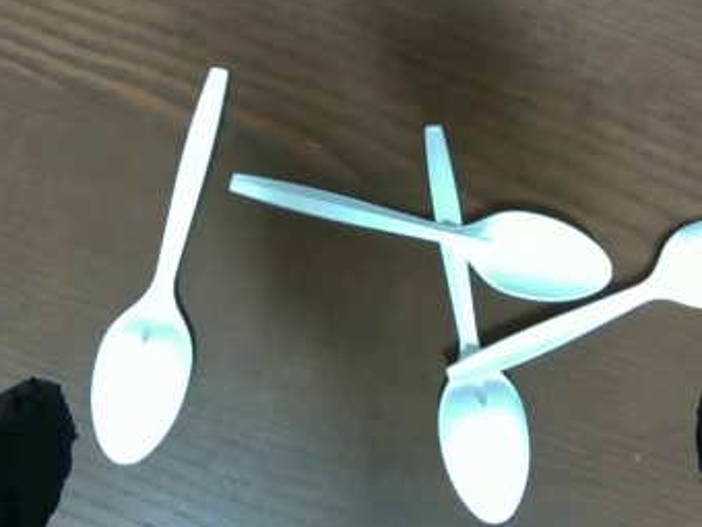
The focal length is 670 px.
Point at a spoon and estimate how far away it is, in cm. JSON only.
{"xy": [145, 354], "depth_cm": 26.5}
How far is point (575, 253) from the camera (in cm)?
29.3
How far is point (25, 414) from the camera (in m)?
0.085
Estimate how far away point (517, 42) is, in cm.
33.3
